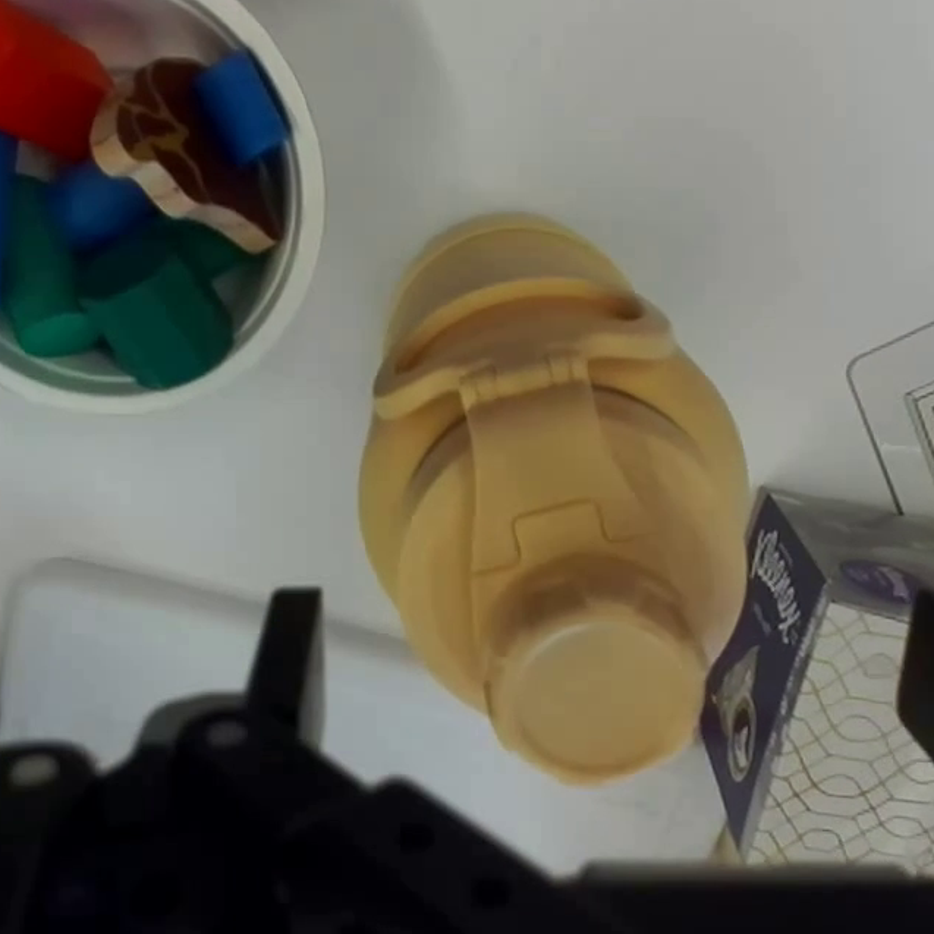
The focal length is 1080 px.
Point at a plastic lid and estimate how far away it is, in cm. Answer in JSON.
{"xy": [598, 678], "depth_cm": 17.2}
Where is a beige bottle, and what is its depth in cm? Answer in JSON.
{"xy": [553, 465], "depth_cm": 17.9}
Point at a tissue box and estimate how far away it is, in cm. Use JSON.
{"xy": [833, 788], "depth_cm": 36.1}
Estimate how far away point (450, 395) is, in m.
0.203
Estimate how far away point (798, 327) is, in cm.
41.6
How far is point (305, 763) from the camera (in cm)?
11.0
